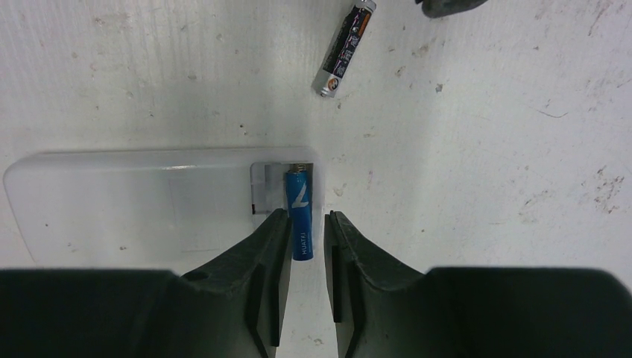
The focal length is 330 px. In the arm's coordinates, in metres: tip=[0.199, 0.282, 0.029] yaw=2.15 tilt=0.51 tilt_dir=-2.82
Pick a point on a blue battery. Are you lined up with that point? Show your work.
Blue battery: pixel (296, 183)
Spot straight below the gripper: (306, 215)
Offset right in the picture: about -0.003 m
Offset up in the picture: about 0.017 m
Picture right, in the arm's axes = (cos(yaw), sin(yaw)) = (cos(2.15), sin(2.15)) = (-0.547, 0.837)
Picture up, in the arm's axes = (-sin(yaw), cos(yaw)) = (-0.837, -0.547)
Move = offset right * picture right + offset up * picture up = -0.003 * (-0.547, 0.837) + 0.017 * (-0.837, -0.547) = (-0.013, -0.012) m
Target = tip + move = (0.199, 0.282) + (-0.013, -0.012) = (0.186, 0.270) m
Distance to move = sqrt((-0.013)^2 + (-0.012)^2) = 0.018 m
Lined up (within 0.02 m)? 0.018 < 0.02, so yes
